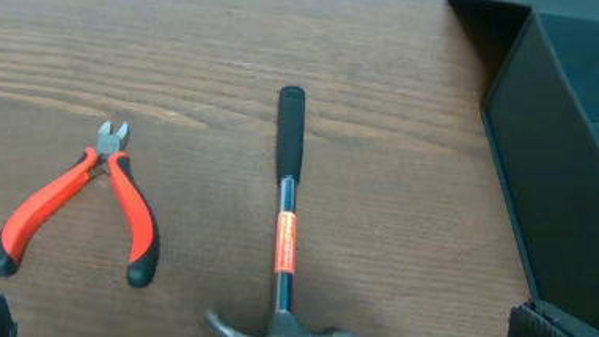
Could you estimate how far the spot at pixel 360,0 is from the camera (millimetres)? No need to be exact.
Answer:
448
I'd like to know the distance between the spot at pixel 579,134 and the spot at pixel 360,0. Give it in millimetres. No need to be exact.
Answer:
252
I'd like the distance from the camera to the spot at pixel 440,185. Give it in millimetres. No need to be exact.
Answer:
314
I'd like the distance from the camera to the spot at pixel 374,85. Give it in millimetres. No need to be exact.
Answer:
369
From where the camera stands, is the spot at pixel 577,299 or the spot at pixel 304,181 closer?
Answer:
spot at pixel 577,299
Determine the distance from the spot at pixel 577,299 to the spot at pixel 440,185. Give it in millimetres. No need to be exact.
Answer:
99
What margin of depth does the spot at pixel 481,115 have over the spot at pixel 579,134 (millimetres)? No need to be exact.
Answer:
117
